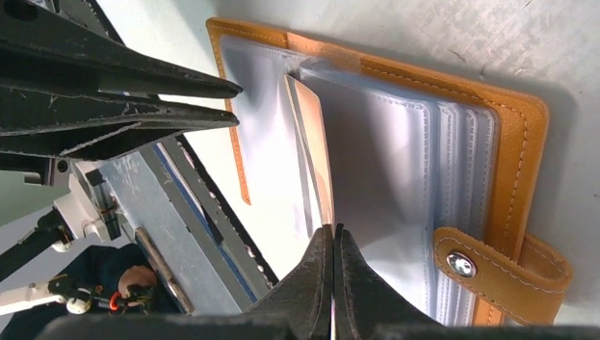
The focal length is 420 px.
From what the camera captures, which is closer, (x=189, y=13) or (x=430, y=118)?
(x=430, y=118)

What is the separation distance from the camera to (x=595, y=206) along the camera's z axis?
92 millimetres

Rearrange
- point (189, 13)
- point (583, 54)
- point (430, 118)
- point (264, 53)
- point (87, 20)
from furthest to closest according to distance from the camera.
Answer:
point (87, 20) → point (189, 13) → point (264, 53) → point (430, 118) → point (583, 54)

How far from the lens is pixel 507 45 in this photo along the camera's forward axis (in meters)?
0.094

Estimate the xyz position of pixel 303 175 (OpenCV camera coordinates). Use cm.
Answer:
(0.2, 0.3, 18.1)

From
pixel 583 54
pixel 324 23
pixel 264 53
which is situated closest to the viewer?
pixel 583 54

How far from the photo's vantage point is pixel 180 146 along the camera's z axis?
13.18 inches

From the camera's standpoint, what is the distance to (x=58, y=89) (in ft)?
0.522

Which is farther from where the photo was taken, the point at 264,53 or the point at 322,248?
the point at 264,53

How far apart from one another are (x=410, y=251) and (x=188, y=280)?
510 millimetres

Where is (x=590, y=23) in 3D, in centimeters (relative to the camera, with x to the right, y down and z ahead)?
(5.8, -2.9, 7.9)

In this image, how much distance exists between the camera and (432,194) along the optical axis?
115 millimetres

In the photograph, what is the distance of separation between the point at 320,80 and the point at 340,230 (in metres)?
0.050

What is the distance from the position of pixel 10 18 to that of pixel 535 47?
16.6 centimetres

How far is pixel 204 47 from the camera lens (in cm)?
22.4

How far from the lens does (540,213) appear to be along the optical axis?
105 millimetres

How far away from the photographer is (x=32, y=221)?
1.892 metres

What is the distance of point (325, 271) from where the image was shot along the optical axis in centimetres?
10.0

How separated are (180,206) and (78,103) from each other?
0.258 meters

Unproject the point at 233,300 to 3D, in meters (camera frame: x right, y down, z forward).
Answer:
(-0.067, 0.132, 0.424)

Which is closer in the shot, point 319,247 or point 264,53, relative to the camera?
point 319,247

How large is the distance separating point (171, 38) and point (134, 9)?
2.00 inches

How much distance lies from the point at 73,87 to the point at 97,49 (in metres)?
0.019
